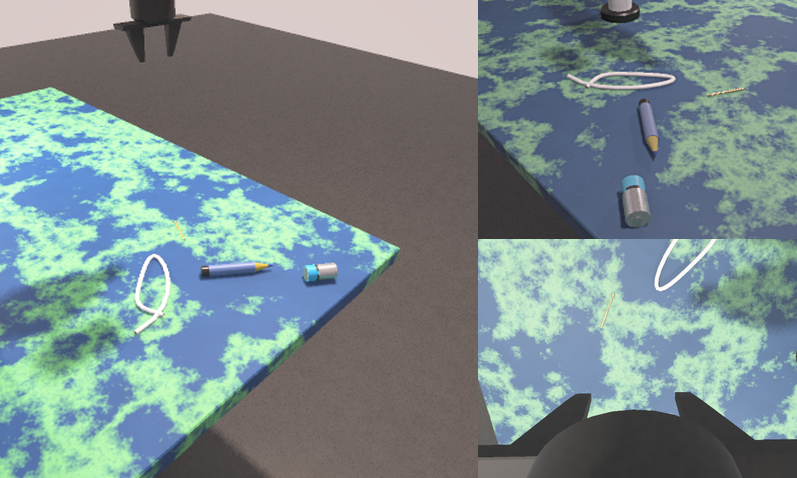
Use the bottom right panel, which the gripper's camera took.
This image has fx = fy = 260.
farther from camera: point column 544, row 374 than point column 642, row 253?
Yes
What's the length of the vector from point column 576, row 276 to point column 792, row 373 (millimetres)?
About 414 millimeters
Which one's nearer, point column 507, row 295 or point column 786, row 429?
Point column 507, row 295
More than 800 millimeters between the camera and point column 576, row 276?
No
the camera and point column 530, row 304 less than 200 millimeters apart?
No
